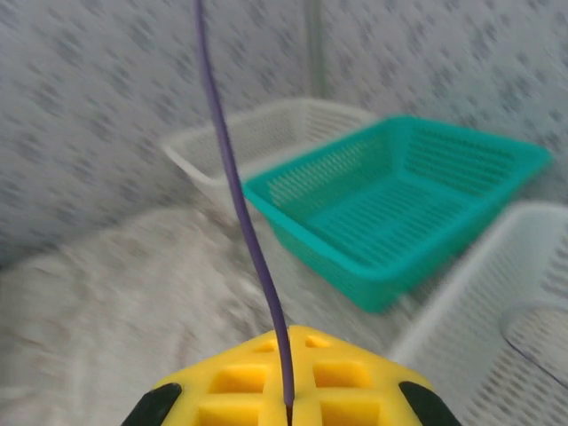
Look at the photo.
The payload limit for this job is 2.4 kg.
**Question:** So how far away from us is the white container @ (266,133) in this picture? Measure in cm. A rough figure will do.
**Answer:** Approximately 78 centimetres

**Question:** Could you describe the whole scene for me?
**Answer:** A teal plastic basket sits between two white ones on a pale, mottled surface, with a patterned grey backdrop behind them. In the foreground, a yellow gripper is at the bottom edge and a long, thin purple strand rises from it. The background is rather blurry.

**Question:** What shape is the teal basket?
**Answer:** Rectangular, with rounded corners

**Question:** I'm trying to tell which is farther from the camera, the spot at pixel (300,59) or the spot at pixel (375,140).
**Answer:** The spot at pixel (300,59)

**Question:** Compared to the white basket @ (519,297), how much farther from the lens is the spot at pixel (216,144)? Measure in cm. A rough figure will do.
**Answer:** Approximately 35 centimetres

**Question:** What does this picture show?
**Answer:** It shows a yellow gripper with a thin purple strand in front of a teal basket and two white baskets.

**Question:** Give me the depth of the teal basket @ (418,200). Measure in cm. A rough figure will do.
**Answer:** Approximately 57 centimetres

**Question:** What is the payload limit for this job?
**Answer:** The payload limit is 2.4 kg.

